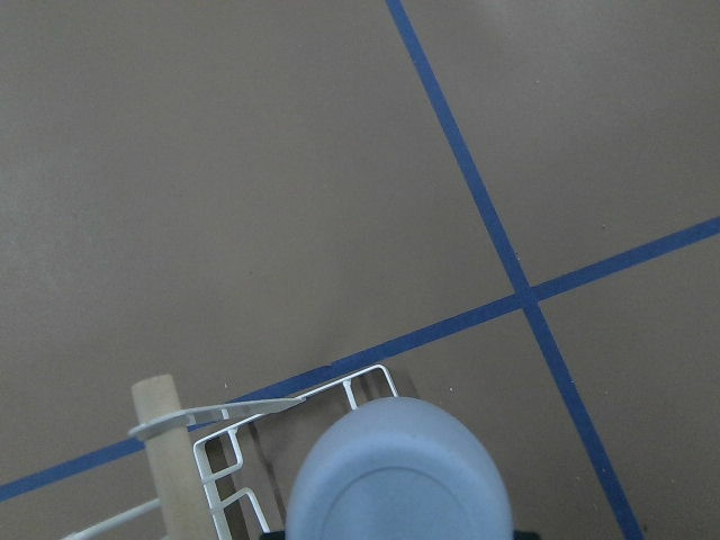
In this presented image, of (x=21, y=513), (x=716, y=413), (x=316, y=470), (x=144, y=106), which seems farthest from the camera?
(x=144, y=106)

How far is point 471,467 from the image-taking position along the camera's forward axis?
140 millimetres

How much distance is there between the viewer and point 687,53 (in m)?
0.35

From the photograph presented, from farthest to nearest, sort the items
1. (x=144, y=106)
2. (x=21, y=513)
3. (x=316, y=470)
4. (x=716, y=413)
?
(x=144, y=106) > (x=21, y=513) > (x=716, y=413) > (x=316, y=470)

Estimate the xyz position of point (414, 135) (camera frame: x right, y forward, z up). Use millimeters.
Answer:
(38, 364, 95)

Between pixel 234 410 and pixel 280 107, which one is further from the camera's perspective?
pixel 280 107

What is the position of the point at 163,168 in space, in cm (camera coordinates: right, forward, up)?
(-14.6, 38.8, 7.7)

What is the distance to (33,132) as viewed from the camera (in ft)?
1.35

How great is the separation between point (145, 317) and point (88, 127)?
161 millimetres

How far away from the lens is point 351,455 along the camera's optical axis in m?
0.14

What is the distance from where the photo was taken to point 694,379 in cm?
30.8

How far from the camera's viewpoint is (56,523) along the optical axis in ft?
1.13

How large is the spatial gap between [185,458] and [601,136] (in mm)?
316

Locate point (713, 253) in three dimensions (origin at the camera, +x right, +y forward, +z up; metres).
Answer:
(0.217, 0.320, 0.011)

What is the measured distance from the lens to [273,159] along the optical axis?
14.80 inches

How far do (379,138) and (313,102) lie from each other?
58 mm

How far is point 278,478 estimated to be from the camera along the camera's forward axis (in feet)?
1.08

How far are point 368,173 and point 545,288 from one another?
0.14 meters

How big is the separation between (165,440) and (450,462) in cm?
9.1

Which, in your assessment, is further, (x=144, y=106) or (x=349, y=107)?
(x=144, y=106)

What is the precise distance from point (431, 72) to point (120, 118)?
23.8cm

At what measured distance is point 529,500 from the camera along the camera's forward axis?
1.008ft

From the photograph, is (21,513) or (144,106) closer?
(21,513)
